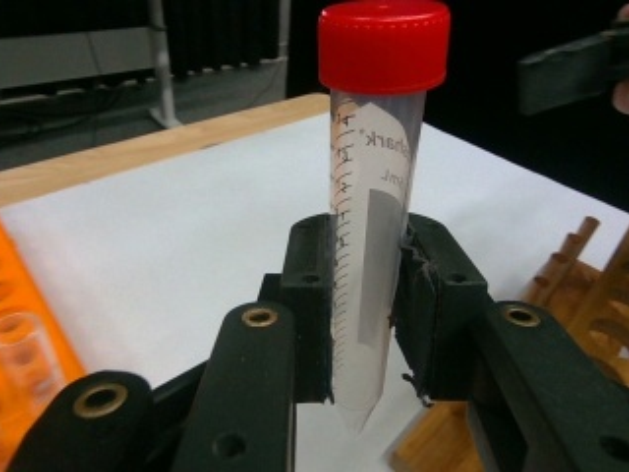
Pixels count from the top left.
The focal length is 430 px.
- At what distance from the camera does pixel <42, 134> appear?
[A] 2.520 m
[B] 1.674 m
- B
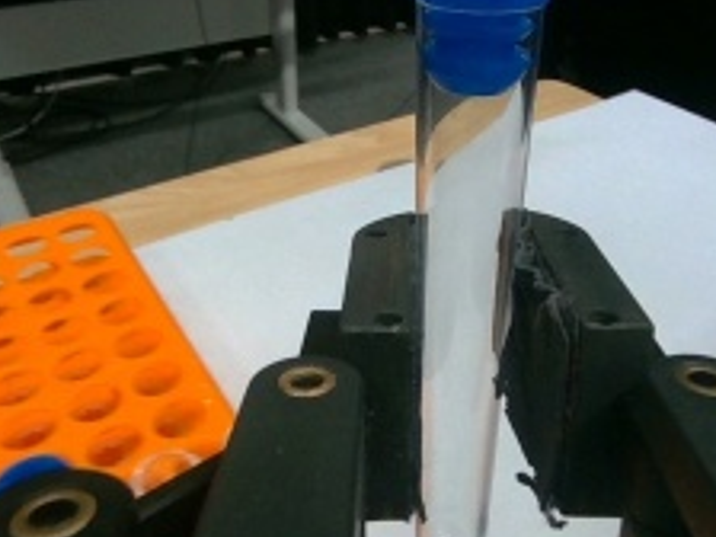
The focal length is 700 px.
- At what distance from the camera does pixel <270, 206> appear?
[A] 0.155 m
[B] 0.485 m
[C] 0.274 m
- B
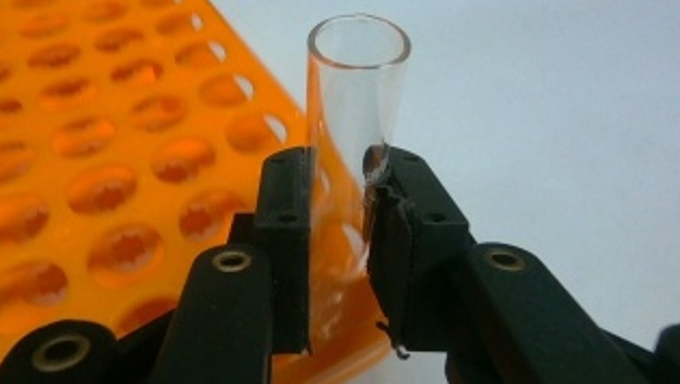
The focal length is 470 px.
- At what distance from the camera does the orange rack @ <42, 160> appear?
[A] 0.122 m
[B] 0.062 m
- A
